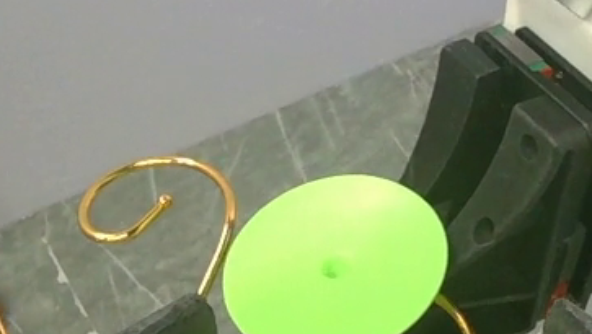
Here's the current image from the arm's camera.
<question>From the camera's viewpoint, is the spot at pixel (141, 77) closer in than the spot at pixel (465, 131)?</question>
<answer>no</answer>
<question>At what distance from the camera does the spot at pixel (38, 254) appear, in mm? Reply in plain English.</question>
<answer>Approximately 690 millimetres.</answer>
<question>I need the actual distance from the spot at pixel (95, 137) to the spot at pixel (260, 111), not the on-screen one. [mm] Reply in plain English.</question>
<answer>180 millimetres</answer>
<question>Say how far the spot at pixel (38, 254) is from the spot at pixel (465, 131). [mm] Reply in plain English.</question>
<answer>It's about 554 millimetres.</answer>
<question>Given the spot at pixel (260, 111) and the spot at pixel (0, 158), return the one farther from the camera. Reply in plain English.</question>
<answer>My answer is the spot at pixel (260, 111).</answer>
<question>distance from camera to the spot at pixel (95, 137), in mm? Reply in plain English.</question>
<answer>Depth: 721 millimetres.</answer>
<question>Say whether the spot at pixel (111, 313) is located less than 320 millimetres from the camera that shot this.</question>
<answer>no</answer>
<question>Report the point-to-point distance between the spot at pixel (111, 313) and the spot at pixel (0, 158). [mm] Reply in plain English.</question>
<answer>Approximately 175 millimetres.</answer>
